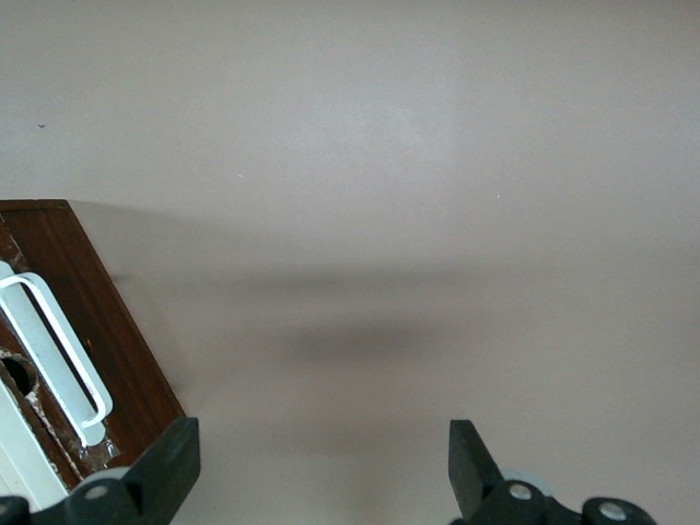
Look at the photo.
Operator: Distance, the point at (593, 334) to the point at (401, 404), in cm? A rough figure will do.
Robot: 29
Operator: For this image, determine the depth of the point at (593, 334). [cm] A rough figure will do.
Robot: 59
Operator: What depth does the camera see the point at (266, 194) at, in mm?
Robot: 559
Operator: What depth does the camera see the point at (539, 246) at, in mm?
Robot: 568
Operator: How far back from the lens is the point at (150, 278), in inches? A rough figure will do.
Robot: 23
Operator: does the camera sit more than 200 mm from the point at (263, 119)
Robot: yes
